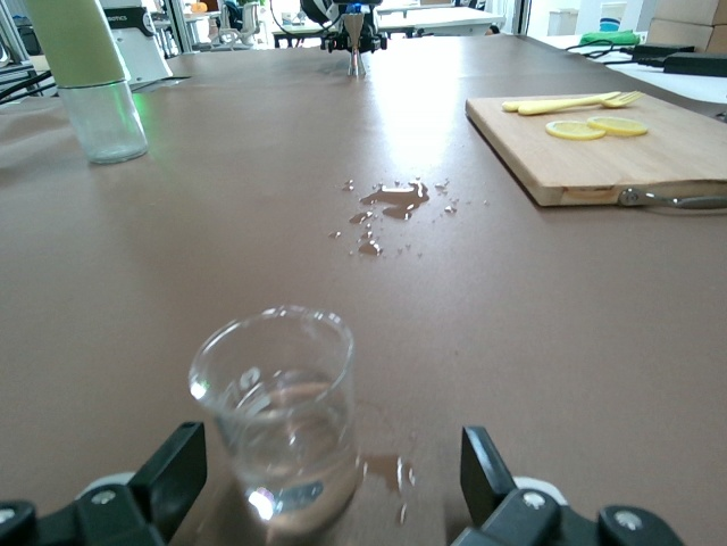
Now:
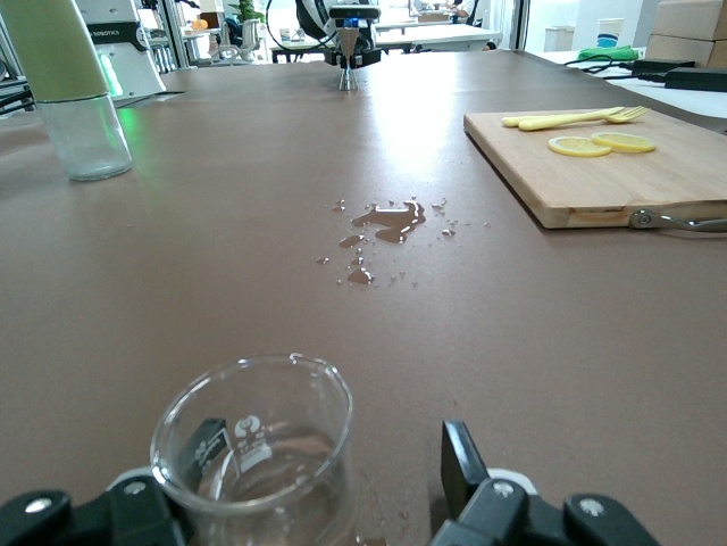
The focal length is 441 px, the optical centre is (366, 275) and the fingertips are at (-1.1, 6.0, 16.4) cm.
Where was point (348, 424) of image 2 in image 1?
[347, 363]
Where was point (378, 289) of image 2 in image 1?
[387, 259]
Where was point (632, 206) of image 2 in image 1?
[620, 185]
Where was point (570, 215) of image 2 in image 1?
[563, 193]
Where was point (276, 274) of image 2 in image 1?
[292, 247]
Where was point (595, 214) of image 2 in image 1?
[586, 192]
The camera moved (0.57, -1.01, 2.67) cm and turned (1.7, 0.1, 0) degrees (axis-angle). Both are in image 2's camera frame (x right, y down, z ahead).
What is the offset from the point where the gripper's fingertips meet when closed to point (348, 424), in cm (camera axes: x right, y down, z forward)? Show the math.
Same point in image 1: (347, 363)
Lens distortion: small
Without the rotation = (347, 363) rotated by (-1.7, -0.1, 0) degrees = (346, 377)
Shift in y = 377 − 424 = -47 px
Pixels from centre = 377 − 275 = 102 px
Depth = (focal length × move down − pixels from centre × move ahead) / shift = (441 × (-1.01) − 102 × 2.67) / (-47) = (-445.41 − 272.34) / (-47) = -717.75 / (-47) = 15.3 cm
Right of the camera = (x − centre x) × depth / focal length = (348 − 366) × 15.3 / 441 = -0.6 cm
Down from the camera = (y − centre y) × depth / focal length = (424 − 275) × 15.3 / 441 = 5.2 cm
From the fingertips = (right, down, depth) − fingertips = (-0.6, 5.2, 15.3) − (-1.1, 6.0, 16.4) = (0.5, -0.8, -1.1) cm
Between the fingers? yes
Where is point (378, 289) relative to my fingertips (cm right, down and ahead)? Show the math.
Same point in image 1: (387, 259)
Lens distortion: small
Without the rotation = (387, 259) rotated by (-1.7, -0.1, 0) degrees = (386, 272)
Shift in y = 272 − 289 = -17 px
Pixels from centre = 272 − 275 = -3 px
Depth = (focal length × move down − pixels from centre × move ahead) / shift = (441 × (-1.01) − (-3) × 2.67) / (-17) = (-445.41 − (-8.01)) / (-17) = -437.4 / (-17) = 25.7 cm
Right of the camera = (x − centre x) × depth / focal length = (378 − 366) × 25.7 / 441 = 0.7 cm
Down from the camera = (y − centre y) × depth / focal length = (289 − 275) × 25.7 / 441 = 0.8 cm
From the fingertips = (right, down, depth) − fingertips = (0.7, 0.8, 25.7) − (-1.1, 6.0, 16.4) = (1.8, -5.2, 9.3) cm
Between the fingers? no
